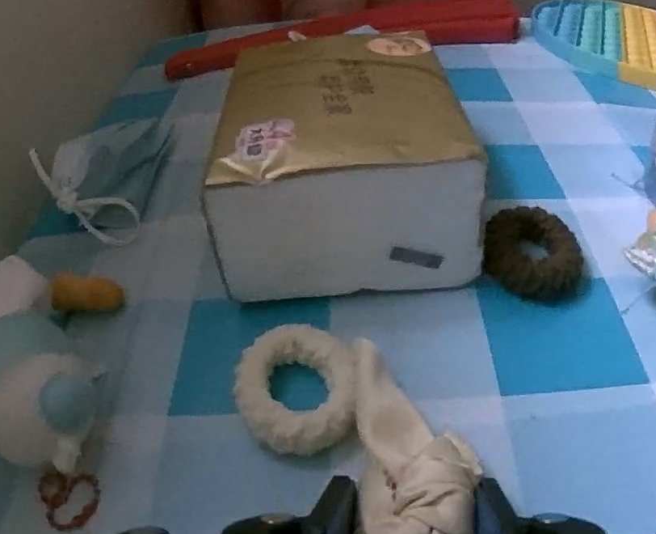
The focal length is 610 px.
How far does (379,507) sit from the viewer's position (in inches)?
5.13

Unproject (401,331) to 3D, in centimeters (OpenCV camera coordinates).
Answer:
(2.5, 2.2, 20.8)

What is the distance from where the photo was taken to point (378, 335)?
0.681 feet

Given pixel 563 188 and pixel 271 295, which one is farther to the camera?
pixel 563 188

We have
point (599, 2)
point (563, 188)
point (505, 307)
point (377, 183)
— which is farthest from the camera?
point (599, 2)

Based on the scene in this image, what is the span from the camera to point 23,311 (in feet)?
0.616

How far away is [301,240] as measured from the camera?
20.3 cm

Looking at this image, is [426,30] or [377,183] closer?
[377,183]

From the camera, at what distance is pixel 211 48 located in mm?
418

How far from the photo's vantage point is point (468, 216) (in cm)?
20.0

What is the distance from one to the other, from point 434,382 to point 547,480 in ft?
0.162

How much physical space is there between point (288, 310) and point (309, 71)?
99 millimetres

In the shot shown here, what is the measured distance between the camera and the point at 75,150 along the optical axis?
27.1 cm

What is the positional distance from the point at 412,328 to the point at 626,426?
3.17 inches

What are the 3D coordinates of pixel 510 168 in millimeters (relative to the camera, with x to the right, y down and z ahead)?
(88, -50, 285)

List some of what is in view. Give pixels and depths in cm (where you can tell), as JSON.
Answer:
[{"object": "small drawstring bag", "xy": [108, 170], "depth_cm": 26.7}, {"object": "brown scrunchie", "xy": [534, 252]}, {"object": "rainbow pop-it mat", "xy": [617, 36], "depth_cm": 41.9}, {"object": "cream ring-shaped scrunchie", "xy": [298, 400]}, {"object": "gold tissue pack", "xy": [334, 162], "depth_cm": 18.8}, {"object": "knotted cream cloth", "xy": [419, 522], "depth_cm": 12.1}]

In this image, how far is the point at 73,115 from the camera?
348mm

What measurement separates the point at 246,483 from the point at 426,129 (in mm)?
127
